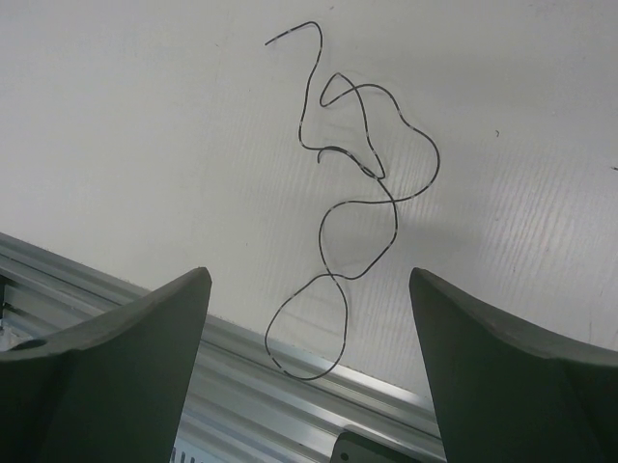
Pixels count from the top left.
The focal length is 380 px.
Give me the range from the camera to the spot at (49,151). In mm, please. 389 mm.
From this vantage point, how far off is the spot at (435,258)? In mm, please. 262 mm.
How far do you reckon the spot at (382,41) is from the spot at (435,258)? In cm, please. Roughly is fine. 16 cm.
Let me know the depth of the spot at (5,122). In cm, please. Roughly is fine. 41 cm.
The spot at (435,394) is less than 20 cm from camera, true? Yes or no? Yes.
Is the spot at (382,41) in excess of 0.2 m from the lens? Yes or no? Yes.
